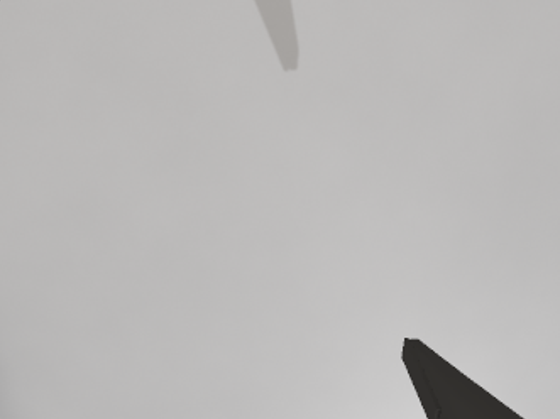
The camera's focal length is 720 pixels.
What's the camera's distance to the spot at (x=484, y=139)? Measure in inches. Just the number.
8.4
How far is the spot at (x=437, y=163) from where the picture was taken? Measure in inches. Just the number.
8.5
Say the depth of the spot at (x=369, y=293). Measure in inches. Just the number.
9.1
Estimate depth: the spot at (x=413, y=217). Measure in inches. Just the number.
8.7
